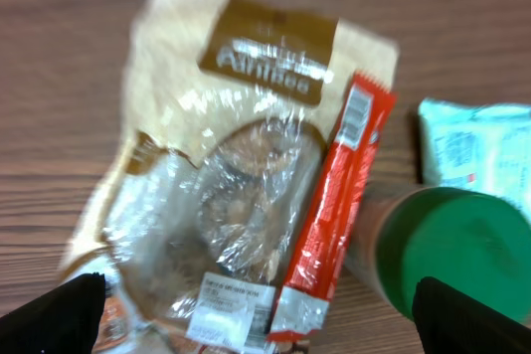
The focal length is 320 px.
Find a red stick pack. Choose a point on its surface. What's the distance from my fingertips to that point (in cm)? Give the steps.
Where the fingertips would meet: at (260, 292), depth ≈ 9.5 cm
Red stick pack: at (324, 238), depth ≈ 17.5 cm
Ahead = object depth - fingertip depth = 17.5 - 9.5 = 8.0 cm
Right of the fingertips ≈ 3.5 cm
Down from the fingertips ≈ 0.0 cm
Distance = √(ahead² + right² + down²) = √(8.0² + 3.5² + 0.0²) = 8.7 cm
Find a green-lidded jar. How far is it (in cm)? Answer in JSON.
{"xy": [447, 234], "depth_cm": 13.2}
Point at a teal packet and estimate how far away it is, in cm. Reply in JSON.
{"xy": [485, 141], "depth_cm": 19.5}
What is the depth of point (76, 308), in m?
0.082
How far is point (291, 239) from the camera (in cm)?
18.3
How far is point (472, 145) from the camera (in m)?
0.196
